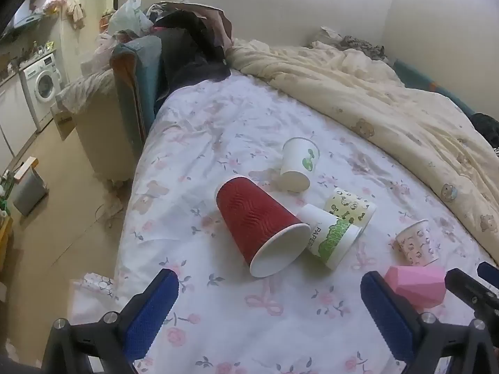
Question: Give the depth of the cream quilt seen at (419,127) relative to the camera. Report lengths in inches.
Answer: 21.1 inches

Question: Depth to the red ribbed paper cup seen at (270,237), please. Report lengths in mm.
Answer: 211 millimeters

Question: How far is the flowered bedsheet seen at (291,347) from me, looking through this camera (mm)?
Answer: 208 millimeters

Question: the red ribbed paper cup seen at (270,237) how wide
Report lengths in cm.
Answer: 7.0 centimeters

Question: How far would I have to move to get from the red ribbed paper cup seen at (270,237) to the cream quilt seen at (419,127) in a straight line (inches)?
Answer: 26.0 inches

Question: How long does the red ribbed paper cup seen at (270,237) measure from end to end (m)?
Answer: 0.134 meters

